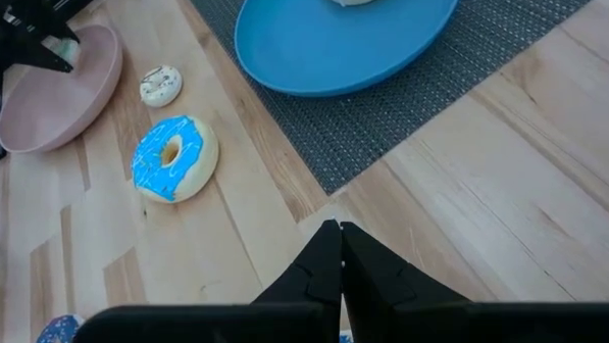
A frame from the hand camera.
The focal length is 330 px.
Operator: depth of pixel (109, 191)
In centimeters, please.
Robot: approximately 33.8 cm
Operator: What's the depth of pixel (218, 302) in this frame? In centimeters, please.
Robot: approximately 24.1 cm
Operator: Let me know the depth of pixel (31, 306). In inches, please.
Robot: approximately 12.3 in
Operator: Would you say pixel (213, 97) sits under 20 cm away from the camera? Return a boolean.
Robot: false
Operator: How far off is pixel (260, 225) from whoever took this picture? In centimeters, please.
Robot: approximately 25.6 cm
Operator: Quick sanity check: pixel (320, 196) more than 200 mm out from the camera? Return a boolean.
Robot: true
